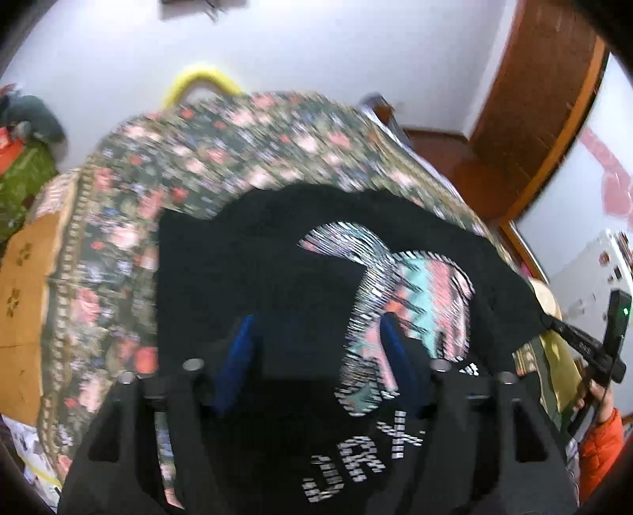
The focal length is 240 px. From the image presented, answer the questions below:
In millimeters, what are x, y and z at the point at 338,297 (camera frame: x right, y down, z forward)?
(15, 30, 175)

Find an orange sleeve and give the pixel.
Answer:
[601, 436]

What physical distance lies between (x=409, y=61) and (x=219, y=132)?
1.450 meters

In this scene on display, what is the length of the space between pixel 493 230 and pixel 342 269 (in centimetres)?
142.6

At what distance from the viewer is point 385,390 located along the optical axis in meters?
0.163

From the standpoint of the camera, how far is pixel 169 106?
0.900 m

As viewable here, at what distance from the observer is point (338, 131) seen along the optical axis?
48.4 cm

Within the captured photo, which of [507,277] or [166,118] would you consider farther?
[166,118]

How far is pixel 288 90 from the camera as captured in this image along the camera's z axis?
3.671 ft

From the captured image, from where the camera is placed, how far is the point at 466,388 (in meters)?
0.061

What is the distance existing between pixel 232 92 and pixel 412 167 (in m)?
1.074

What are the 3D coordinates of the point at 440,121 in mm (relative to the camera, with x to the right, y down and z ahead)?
(1045, -1145, 1644)

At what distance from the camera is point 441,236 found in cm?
24.7

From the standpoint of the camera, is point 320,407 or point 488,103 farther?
point 488,103

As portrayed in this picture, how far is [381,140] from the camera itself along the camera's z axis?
50.9 cm

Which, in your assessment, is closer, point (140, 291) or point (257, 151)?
point (140, 291)

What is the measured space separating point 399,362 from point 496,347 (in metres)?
0.178

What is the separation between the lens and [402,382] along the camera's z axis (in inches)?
3.20

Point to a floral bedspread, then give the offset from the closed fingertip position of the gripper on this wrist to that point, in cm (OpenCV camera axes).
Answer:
[198, 159], offset (-21.8, -21.2, 24.8)
